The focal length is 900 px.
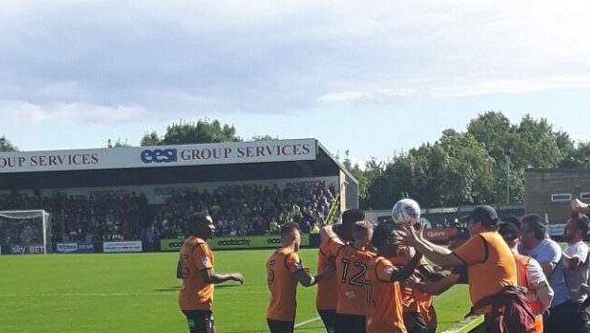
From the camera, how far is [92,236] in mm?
57310

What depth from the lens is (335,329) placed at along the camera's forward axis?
8729 millimetres

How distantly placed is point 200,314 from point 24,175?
53.2m

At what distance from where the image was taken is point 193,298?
9505mm

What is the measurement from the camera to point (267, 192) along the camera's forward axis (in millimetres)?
58511

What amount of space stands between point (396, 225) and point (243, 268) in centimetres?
2346

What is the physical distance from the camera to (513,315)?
23.2 feet

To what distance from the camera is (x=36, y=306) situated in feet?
66.0

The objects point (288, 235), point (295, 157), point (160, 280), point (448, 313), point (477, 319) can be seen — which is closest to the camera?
point (477, 319)

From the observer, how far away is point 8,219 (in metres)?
55.3

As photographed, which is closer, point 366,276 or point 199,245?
point 366,276

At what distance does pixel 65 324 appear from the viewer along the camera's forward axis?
16519mm

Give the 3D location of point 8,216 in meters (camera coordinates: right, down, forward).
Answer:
(-17.95, 3.09, 55.21)

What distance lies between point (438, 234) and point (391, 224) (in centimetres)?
2396

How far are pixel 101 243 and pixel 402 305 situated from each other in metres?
48.1

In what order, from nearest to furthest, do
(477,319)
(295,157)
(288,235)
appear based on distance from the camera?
(477,319), (288,235), (295,157)

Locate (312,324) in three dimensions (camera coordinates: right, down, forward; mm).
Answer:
(315, 2843, 16188)

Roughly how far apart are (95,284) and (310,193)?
106ft

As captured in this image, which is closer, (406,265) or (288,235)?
(406,265)

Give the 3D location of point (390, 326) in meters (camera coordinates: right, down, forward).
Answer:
(0.84, 1.41, 7.90)

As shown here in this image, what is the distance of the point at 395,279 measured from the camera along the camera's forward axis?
760 centimetres

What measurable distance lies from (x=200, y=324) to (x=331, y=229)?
1716 mm

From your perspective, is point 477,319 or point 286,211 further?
point 286,211
